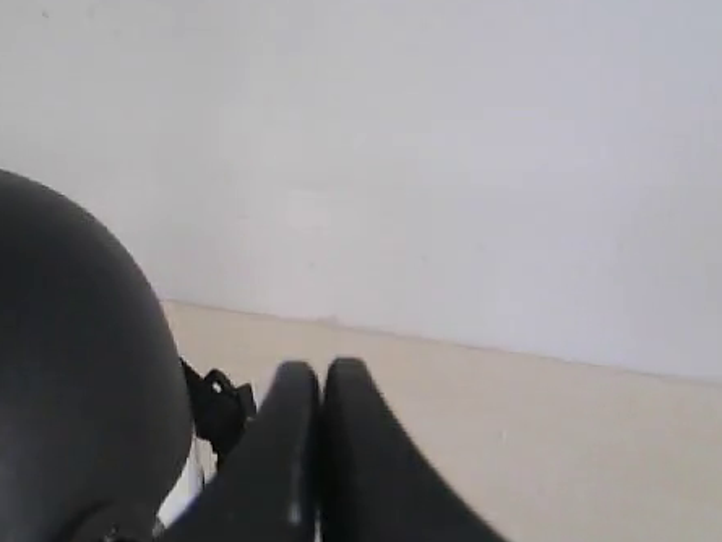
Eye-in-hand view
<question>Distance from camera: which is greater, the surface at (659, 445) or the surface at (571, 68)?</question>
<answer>the surface at (659, 445)</answer>
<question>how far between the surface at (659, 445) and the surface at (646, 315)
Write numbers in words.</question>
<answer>one hundred one millimetres</answer>
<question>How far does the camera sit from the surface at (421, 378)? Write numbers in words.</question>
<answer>seven hundred thirteen millimetres</answer>
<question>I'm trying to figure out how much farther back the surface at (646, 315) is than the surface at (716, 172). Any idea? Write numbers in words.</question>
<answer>ninety-seven millimetres</answer>
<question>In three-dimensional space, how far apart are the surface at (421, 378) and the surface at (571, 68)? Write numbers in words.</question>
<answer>two hundred ninety-nine millimetres</answer>
